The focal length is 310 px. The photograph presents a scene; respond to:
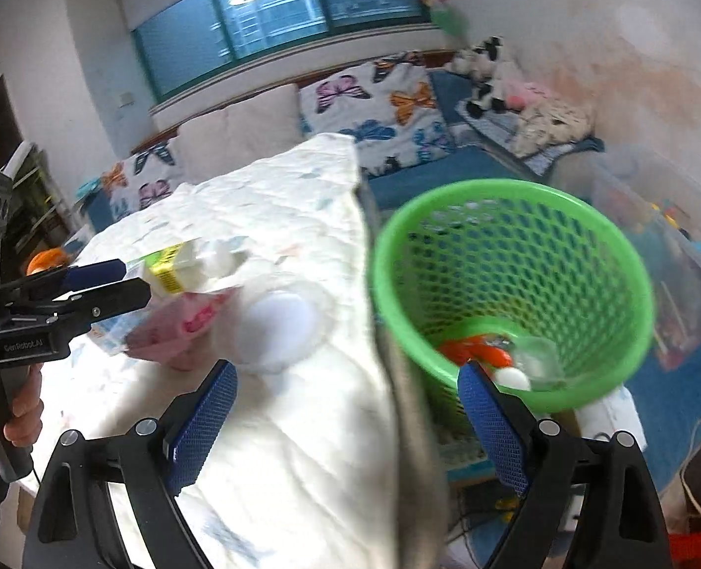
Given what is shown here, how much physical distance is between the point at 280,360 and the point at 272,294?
0.251 feet

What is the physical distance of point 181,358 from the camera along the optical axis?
0.225 metres

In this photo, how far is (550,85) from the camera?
0.754 metres

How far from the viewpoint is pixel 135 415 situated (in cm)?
20.1

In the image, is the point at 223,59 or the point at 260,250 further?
the point at 223,59

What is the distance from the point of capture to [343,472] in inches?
5.91

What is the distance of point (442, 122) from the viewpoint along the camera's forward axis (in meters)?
1.115

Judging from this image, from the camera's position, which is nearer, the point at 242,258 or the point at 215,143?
the point at 242,258

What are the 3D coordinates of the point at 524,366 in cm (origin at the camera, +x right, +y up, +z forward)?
(23.6, -11.2, 35.6)

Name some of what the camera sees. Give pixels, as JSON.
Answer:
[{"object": "clear storage bin", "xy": [667, 259]}, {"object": "blue floor mat", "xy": [682, 407]}, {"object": "green mesh basket", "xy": [513, 288]}]

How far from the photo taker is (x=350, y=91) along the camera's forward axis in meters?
1.018

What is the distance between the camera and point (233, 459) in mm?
165

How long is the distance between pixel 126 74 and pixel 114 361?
86.31 inches

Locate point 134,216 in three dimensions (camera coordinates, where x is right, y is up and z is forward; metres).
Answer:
(-0.554, 0.173, 0.628)

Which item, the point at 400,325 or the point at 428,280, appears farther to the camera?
the point at 428,280

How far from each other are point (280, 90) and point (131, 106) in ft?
4.137

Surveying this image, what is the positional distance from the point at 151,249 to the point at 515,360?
1.935 feet

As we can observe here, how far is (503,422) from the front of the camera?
2.91 inches
